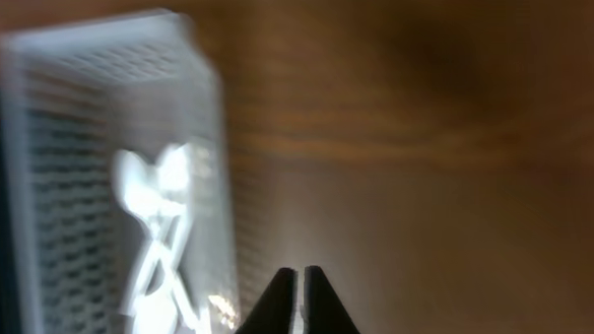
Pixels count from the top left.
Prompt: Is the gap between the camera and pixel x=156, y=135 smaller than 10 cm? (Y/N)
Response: N

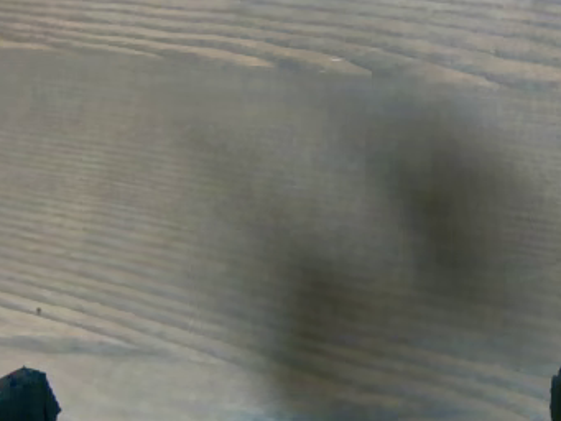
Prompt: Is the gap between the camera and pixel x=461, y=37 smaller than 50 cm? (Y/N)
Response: Y

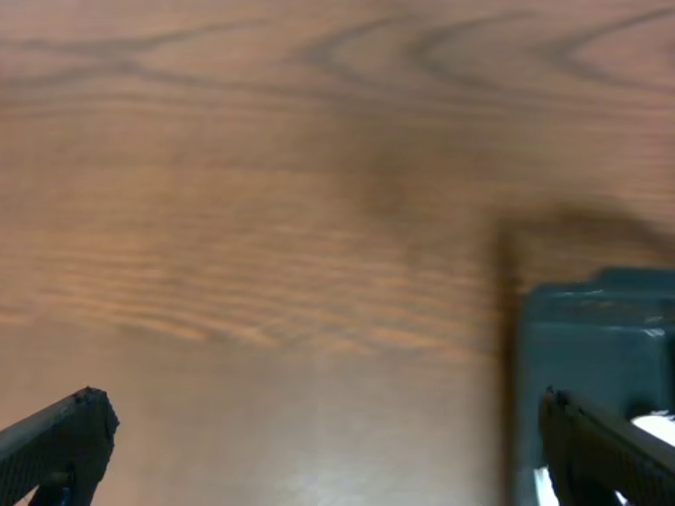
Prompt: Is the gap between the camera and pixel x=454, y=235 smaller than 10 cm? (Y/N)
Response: N

